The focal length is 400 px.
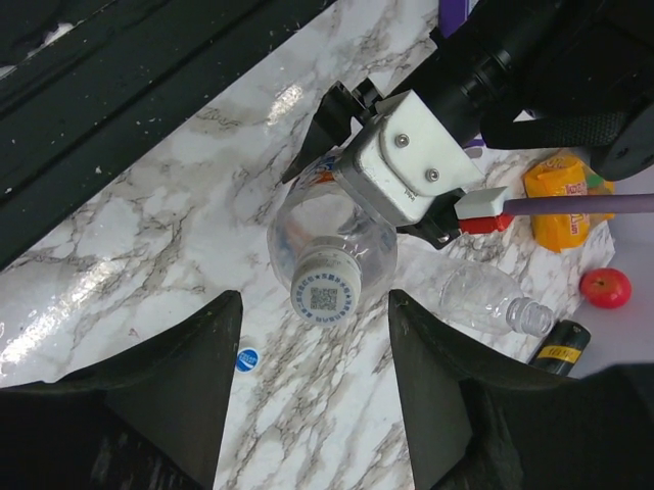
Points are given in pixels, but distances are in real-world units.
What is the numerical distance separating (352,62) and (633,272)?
2.365ft

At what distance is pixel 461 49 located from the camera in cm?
21.6

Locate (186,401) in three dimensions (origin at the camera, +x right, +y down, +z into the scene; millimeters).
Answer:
(-33, 35, 91)

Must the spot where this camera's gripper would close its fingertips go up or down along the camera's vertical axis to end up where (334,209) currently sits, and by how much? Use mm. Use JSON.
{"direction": "up", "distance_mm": 37}

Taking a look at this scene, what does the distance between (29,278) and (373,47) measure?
398 mm

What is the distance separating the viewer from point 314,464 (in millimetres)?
504

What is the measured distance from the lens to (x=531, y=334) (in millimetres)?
340

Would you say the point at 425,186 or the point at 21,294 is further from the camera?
the point at 21,294

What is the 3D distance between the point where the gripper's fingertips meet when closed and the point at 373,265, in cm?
6.1

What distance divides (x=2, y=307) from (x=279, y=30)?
339mm

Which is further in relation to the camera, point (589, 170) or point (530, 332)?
point (589, 170)

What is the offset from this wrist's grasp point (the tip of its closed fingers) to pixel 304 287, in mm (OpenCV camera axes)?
(-5, -3, 21)

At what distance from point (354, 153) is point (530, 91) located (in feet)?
0.351

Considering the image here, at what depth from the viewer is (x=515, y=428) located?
0.051 m

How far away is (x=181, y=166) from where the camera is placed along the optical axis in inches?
14.17

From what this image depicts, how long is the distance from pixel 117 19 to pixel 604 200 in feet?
1.172

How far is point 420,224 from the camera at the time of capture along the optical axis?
186 millimetres

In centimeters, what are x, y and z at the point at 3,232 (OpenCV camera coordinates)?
(-24.9, -1.1, 30.3)

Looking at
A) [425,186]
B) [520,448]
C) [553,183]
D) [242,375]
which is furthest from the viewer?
[553,183]

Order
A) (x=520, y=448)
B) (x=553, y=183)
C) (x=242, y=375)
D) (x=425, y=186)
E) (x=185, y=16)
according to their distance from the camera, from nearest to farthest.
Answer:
(x=520, y=448) < (x=425, y=186) < (x=185, y=16) < (x=242, y=375) < (x=553, y=183)

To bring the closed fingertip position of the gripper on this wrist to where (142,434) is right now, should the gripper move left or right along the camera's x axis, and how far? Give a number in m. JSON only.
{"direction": "left", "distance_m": 0.027}

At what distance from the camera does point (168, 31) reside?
335 millimetres

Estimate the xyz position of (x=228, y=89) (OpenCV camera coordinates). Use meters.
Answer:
(-0.094, -0.146, 0.369)

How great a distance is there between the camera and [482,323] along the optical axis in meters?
0.369

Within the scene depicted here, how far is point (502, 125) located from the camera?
0.651ft

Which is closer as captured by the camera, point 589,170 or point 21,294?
point 21,294

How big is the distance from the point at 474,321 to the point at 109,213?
0.337 m
